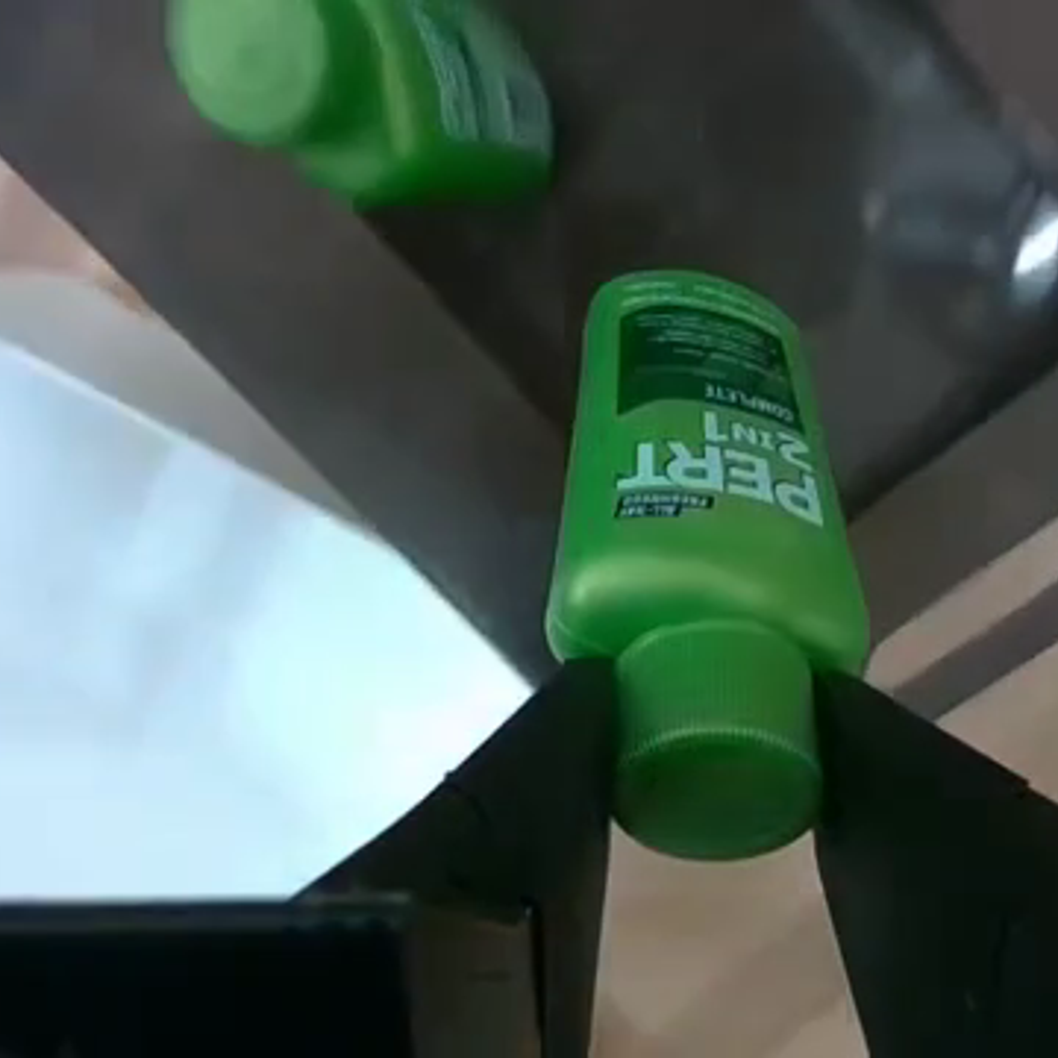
how wide the green bottle @ (706, 577) is? Measure in metres. Return JSON.

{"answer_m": 0.036}

How far back from the lens is the green bottle @ (706, 577)? Measure in metres. Return JSON.

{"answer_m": 0.103}

